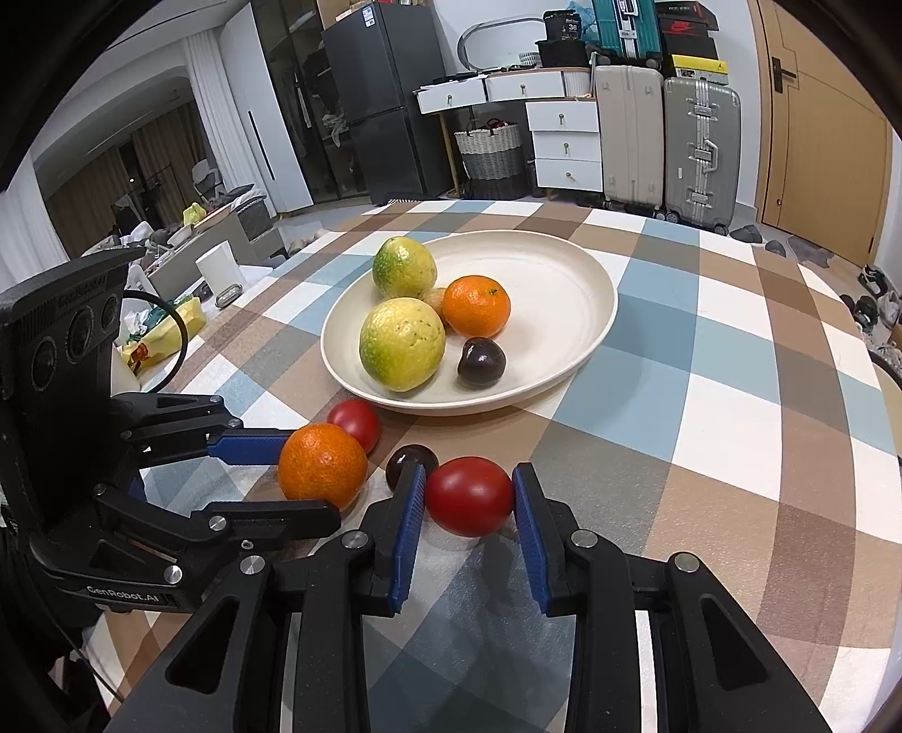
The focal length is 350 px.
In this photo, of the red tomato at 468,492 and the yellow-green fruit at 402,334, the one closer to the camera is the red tomato.
The real width of the yellow-green fruit at 402,334 is roughly 0.048 m.
The depth of the plate at 562,294 is 0.239 m.
